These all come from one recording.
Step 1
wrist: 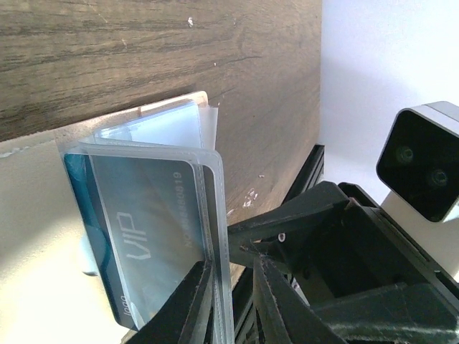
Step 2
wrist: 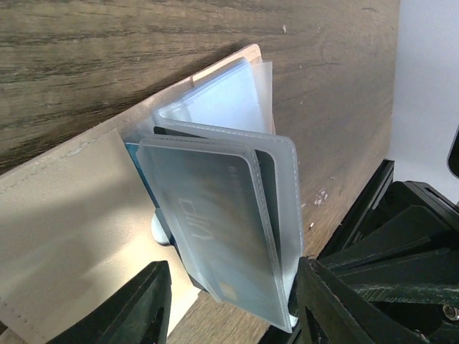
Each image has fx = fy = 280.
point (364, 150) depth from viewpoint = 16 inches
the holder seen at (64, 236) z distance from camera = 4 inches
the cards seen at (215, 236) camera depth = 4 inches
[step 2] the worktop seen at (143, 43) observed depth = 4 inches
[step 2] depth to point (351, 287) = 4 inches
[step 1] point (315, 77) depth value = 20 inches
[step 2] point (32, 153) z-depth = 3 inches
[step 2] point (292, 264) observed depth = 4 inches
